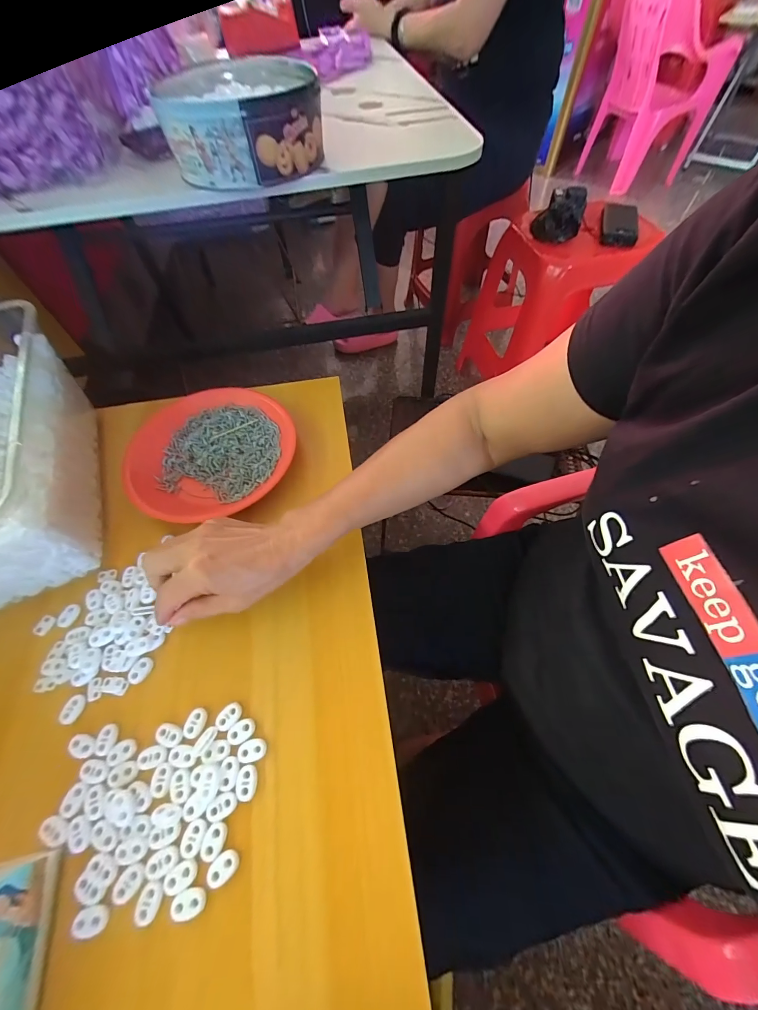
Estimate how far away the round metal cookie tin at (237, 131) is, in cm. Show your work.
Edge pixels: (152, 108), (321, 108)
Actual size ≈ 21.6 cm
Apparent size = 321 − 152 = 169 px
Focal length ≈ 360 px
Depth = focal length × actual size ÷ apparent size = 360 × 21.6 ÷ 169 = 46.0 cm
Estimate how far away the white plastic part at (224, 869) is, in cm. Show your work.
Edge pixels: (237, 853), (207, 885)
Actual size ≈ 3.1 cm
Apparent size = √((237 − 207)² + (885 − 853)²) = 44 px
Depth = focal length × actual size ÷ apparent size = 360 × 3.1 ÷ 44 = 25.4 cm
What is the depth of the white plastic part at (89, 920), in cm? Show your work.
Edge pixels: (72, 922), (108, 922)
Actual size ≈ 2.4 cm
Apparent size = 108 − 72 = 36 px
Depth = focal length × actual size ÷ apparent size = 360 × 2.4 ÷ 36 = 24.0 cm
